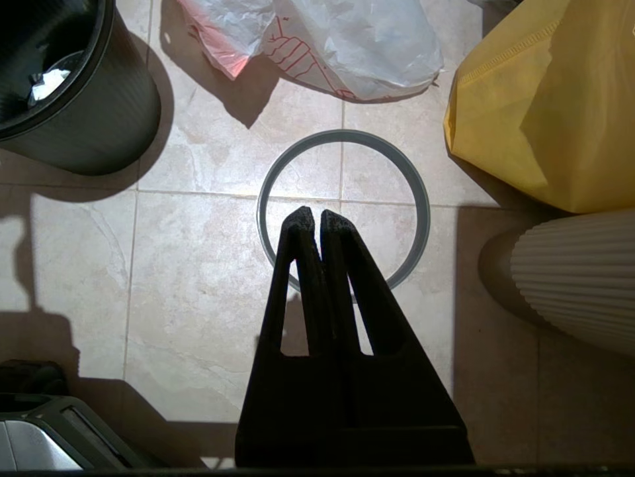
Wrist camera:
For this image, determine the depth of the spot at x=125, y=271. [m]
0.601
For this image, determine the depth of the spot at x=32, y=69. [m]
0.572
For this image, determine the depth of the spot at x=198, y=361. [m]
0.601
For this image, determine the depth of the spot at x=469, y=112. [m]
0.592
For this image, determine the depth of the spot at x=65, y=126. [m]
0.395
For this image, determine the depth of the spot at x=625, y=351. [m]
0.472
